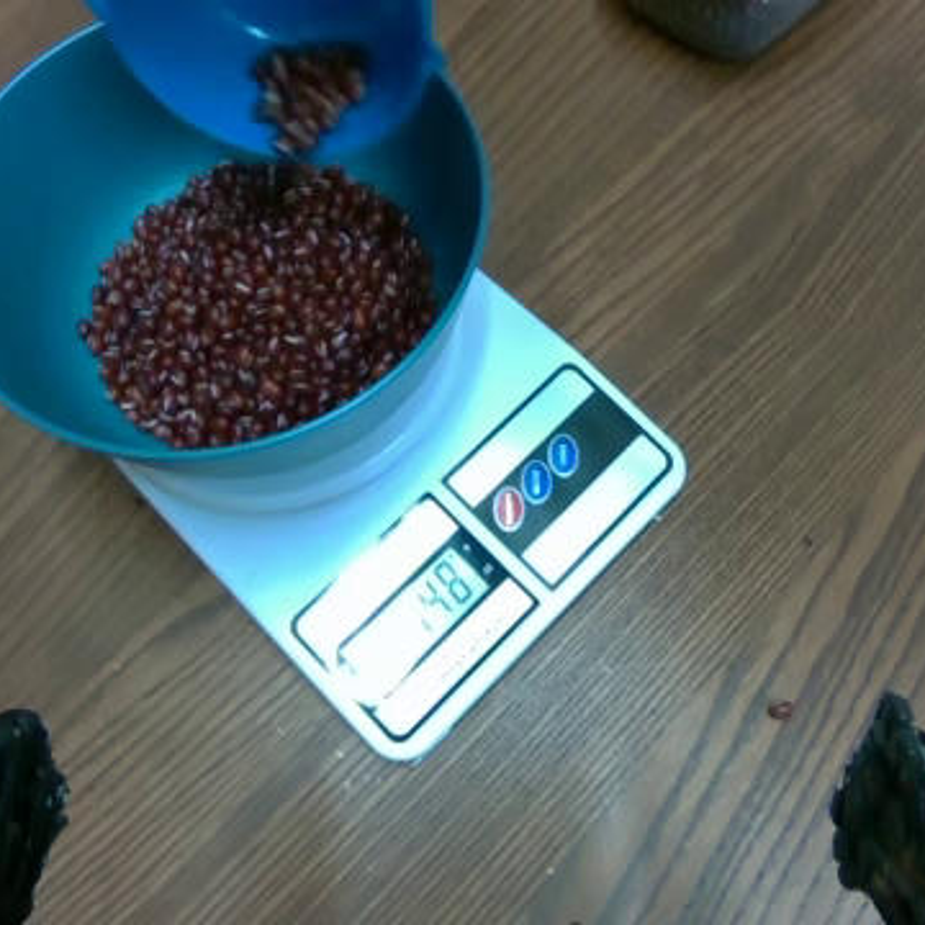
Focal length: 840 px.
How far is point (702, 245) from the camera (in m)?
0.36
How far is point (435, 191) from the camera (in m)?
0.29
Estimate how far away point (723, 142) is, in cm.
37.7
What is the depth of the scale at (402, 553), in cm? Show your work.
Physical size: about 15.1 cm
Opposite edges: (258, 621), (561, 340)
Size in pixels = sqrt((561 - 258)^2 + (621 - 340)^2) = 413 px
Depth = focal length * physical size / size in pixels = 840 * 15.1 / 413 = 30.7 cm
